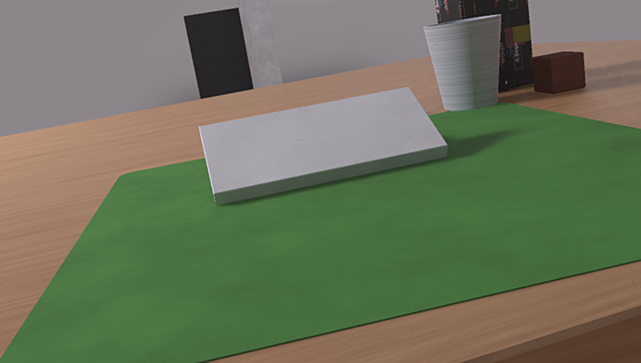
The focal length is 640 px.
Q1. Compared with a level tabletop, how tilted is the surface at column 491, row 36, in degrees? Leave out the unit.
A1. 82

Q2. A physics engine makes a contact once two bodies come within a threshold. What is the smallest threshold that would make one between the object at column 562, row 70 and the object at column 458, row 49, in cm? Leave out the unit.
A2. 4.4

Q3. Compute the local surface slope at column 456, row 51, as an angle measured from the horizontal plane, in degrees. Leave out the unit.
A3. 82

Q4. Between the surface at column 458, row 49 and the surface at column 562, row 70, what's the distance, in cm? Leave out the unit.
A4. 11.1

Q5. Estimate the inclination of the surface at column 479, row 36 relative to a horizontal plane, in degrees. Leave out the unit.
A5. 82

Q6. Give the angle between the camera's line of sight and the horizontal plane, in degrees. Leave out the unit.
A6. 14

